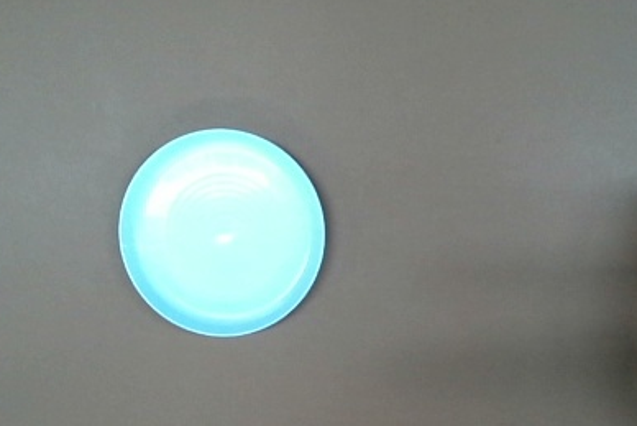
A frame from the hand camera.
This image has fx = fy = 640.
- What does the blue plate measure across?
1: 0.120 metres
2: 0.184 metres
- 2
